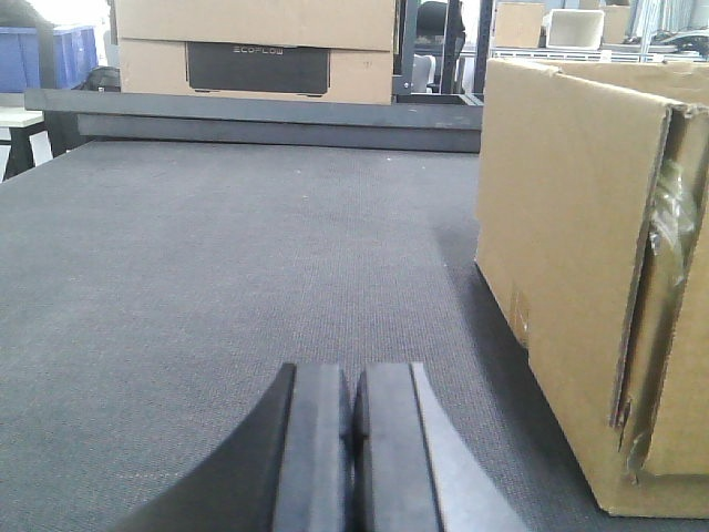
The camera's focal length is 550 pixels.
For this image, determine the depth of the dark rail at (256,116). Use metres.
1.00 metres.
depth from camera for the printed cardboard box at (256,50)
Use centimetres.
102 centimetres.
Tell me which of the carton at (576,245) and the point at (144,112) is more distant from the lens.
The point at (144,112).
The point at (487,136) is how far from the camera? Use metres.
0.48 metres.
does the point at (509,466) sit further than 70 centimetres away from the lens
No.
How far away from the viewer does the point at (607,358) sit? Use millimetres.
251 millimetres.
